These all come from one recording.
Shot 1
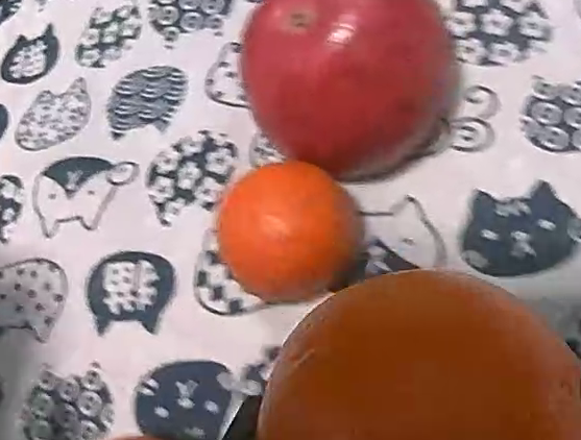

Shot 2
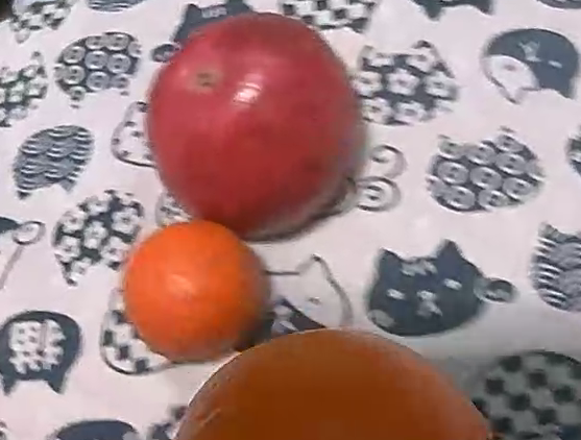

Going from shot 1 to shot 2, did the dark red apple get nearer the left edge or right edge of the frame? Left edge
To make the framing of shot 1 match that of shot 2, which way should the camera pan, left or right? Right
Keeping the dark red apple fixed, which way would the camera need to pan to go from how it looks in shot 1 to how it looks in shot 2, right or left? Right
